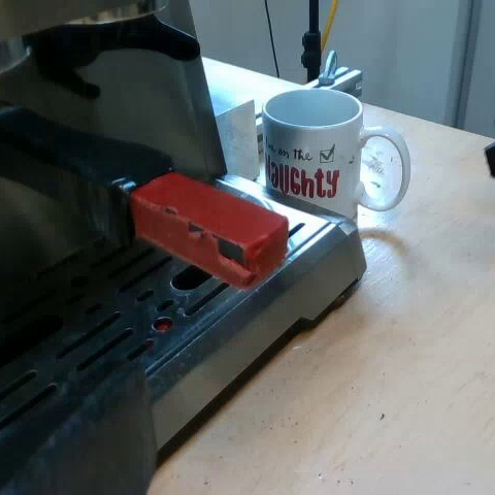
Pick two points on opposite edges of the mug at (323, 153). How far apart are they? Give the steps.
True size: about 11.5 cm
Edges: (265, 153), (408, 153)
Size in the image = 408 - 265 = 143 px
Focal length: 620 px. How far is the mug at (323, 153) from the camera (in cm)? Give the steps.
Distance from the camera = focal length * true size / size in the image = 620 * 11.5 / 143 = 49.9 cm
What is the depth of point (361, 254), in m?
0.448
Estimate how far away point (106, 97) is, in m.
0.371
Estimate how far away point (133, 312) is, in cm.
35.2
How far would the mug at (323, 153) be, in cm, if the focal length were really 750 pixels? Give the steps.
Distance from the camera = focal length * true size / size in the image = 750 * 11.5 / 143 = 60.3 cm
